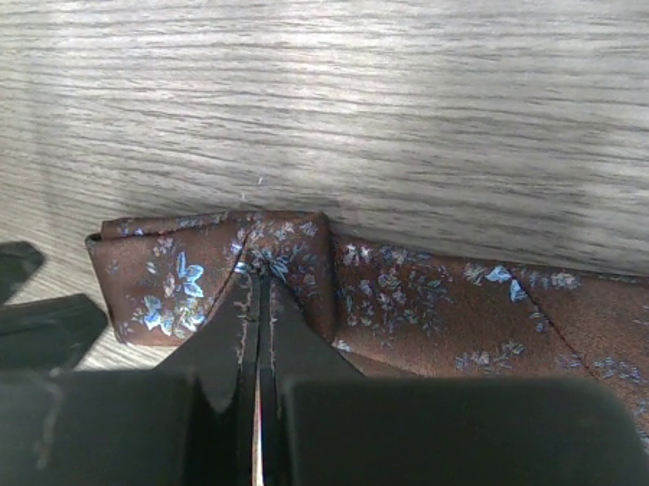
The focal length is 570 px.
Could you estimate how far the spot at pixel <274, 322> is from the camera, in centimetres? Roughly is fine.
About 11 centimetres.
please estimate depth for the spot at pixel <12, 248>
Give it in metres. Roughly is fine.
Estimated at 0.19 metres.
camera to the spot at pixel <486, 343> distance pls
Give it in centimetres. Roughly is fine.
Approximately 12 centimetres.
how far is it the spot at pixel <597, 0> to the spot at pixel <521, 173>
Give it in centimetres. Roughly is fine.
Looks like 3 centimetres.
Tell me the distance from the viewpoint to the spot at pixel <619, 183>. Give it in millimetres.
The spot at pixel <619, 183> sits about 108 millimetres away.
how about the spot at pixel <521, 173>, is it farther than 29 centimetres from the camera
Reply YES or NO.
NO.
